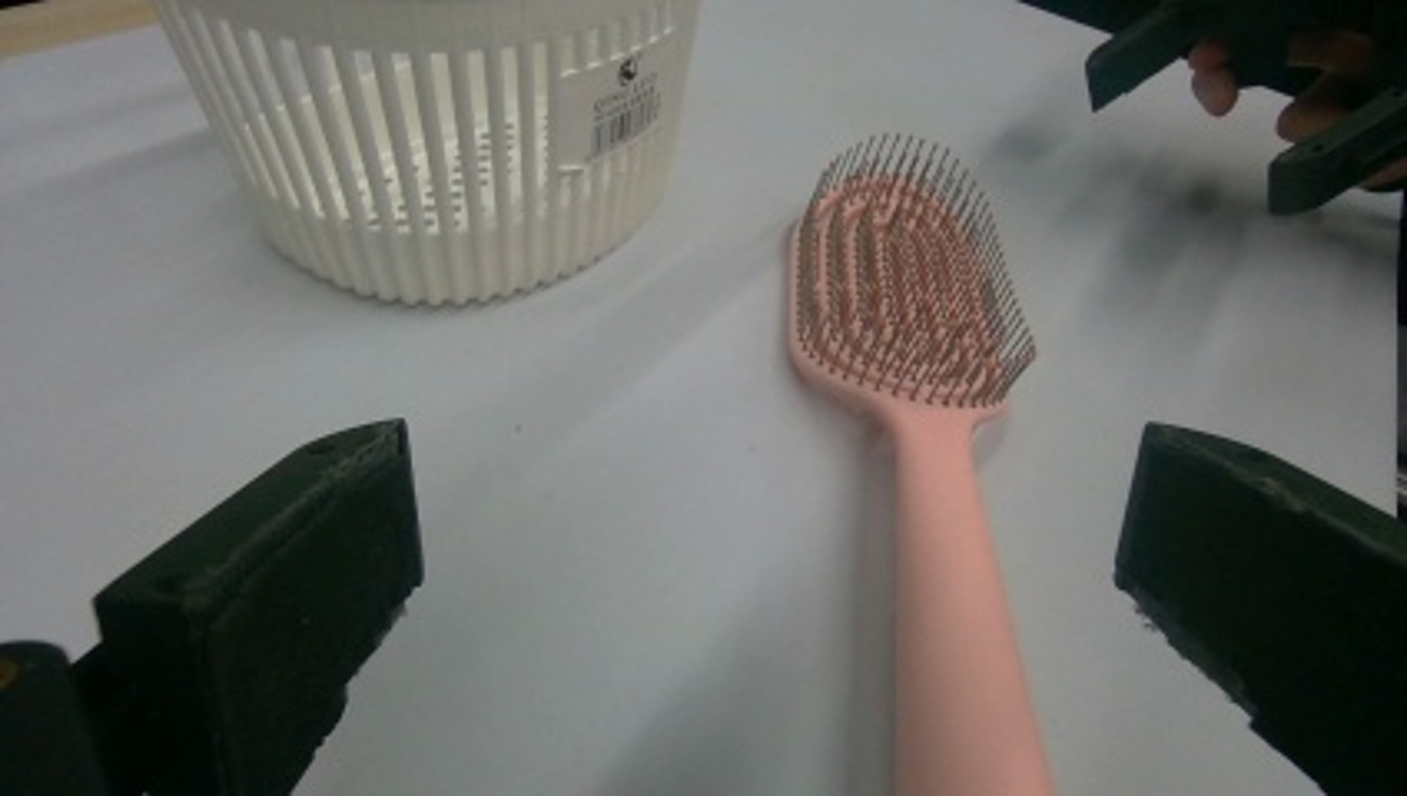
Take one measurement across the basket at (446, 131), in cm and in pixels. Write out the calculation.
Real size ≈ 13.1 cm
Opposite edges: (227, 152), (671, 152)
Size in pixels = 671 - 227 = 444 px
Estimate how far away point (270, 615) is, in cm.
6.1
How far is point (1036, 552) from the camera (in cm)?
20.0
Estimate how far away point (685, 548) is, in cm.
18.5
